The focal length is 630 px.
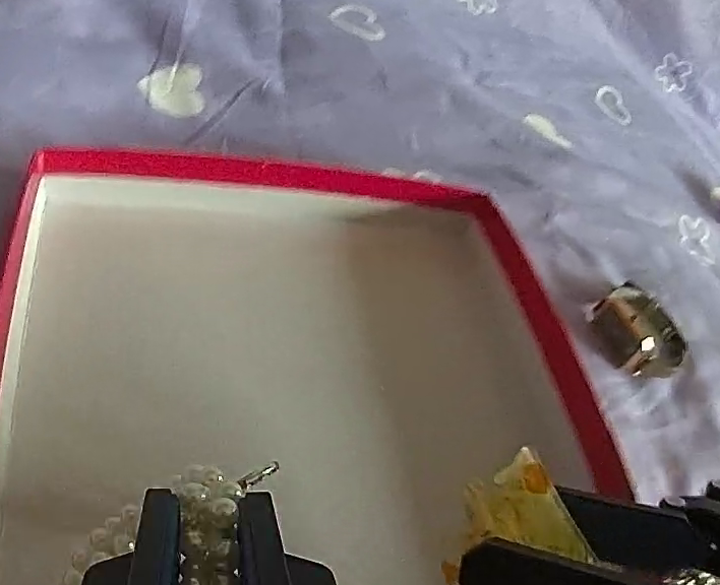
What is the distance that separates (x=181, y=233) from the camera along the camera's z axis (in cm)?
24.8

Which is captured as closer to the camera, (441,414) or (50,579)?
(50,579)

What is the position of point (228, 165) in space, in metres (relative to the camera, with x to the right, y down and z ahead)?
(-0.054, -0.055, 0.259)

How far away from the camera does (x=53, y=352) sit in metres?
0.19

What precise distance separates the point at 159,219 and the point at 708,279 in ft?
1.17

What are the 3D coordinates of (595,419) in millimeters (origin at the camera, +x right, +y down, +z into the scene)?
(91, 45, 223)

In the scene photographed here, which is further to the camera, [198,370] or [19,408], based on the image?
[198,370]

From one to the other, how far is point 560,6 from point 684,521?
48.4 centimetres

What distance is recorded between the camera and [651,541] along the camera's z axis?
154mm

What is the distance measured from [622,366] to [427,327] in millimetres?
113

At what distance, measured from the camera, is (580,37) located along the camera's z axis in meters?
0.52

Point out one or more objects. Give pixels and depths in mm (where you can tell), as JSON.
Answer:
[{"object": "watch", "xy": [637, 339], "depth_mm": 291}, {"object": "pearl bracelet", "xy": [204, 558]}]

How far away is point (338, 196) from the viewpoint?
28.4cm

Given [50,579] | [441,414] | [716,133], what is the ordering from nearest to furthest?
[50,579] → [441,414] → [716,133]

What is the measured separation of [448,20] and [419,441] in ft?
1.13

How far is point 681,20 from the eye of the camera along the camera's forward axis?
1.725ft

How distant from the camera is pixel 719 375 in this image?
0.33m

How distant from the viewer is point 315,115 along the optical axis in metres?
0.34
